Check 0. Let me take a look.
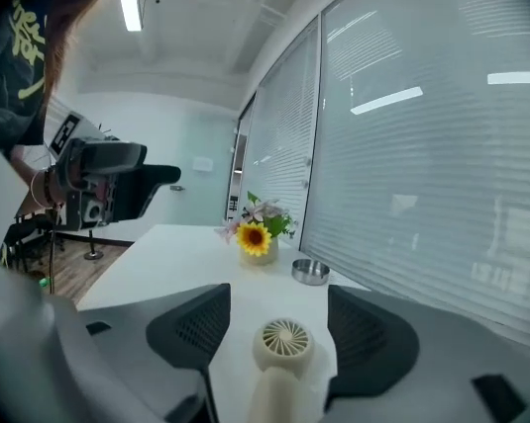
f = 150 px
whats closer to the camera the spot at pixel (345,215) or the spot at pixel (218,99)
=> the spot at pixel (345,215)
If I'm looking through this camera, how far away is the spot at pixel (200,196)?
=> about 86.6 inches
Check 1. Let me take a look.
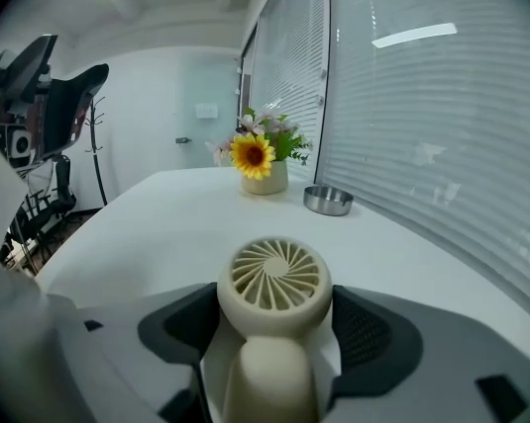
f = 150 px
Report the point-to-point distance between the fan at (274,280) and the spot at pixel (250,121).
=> about 12.9 inches
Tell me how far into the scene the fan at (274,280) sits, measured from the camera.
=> about 2.8 inches
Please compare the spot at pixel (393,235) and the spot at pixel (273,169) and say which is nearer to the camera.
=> the spot at pixel (393,235)
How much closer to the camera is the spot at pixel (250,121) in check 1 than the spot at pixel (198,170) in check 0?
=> 72.6 inches
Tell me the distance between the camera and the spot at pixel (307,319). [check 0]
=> about 8.3 inches
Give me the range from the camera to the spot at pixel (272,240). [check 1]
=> about 3.7 inches
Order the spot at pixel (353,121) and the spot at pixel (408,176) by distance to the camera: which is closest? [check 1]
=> the spot at pixel (408,176)
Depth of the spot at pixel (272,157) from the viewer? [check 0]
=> about 36.1 inches
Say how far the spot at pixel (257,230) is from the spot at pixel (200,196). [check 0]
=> about 82.1 inches
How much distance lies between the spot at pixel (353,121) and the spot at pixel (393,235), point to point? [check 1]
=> about 12.1 inches
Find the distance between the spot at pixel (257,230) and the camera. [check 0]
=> about 14.9 inches
